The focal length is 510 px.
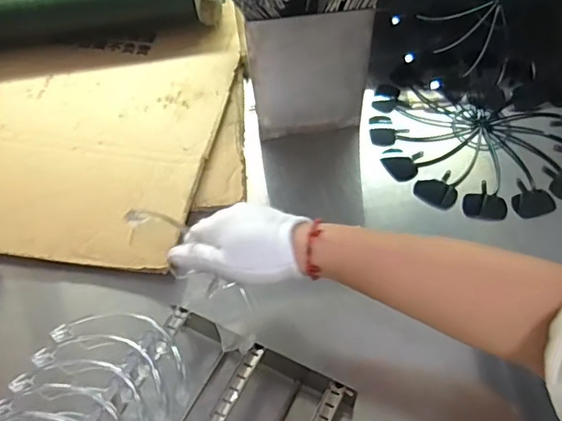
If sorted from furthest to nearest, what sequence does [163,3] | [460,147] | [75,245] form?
[163,3] > [460,147] > [75,245]

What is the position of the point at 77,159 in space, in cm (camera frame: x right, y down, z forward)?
(-25.6, -6.5, 70.3)

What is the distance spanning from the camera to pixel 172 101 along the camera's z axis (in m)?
0.757

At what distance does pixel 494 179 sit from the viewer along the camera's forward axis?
0.668m

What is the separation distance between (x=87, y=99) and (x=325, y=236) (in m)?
0.491

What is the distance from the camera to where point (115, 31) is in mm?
802

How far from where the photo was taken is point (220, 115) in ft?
2.405

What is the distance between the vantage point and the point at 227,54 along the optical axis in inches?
31.29

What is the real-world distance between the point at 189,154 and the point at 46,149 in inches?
7.24

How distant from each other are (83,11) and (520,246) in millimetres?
692

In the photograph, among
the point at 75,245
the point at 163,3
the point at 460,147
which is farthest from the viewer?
the point at 163,3

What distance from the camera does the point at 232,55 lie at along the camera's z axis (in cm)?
79.3

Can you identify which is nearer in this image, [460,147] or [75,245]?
[75,245]

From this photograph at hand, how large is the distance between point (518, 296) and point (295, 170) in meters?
0.432

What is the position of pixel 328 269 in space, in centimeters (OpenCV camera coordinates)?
(4.1, 4.8, 41.5)

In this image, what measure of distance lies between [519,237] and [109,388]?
0.494 metres

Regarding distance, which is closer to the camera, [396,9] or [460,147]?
[460,147]

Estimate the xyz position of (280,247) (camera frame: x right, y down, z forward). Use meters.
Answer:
(0.002, 0.030, 0.421)

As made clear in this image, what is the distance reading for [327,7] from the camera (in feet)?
1.873

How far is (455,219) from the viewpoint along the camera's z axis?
2.098 ft

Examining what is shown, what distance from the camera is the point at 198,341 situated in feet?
1.964

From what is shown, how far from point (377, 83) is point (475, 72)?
0.162m

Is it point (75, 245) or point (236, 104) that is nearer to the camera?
point (75, 245)
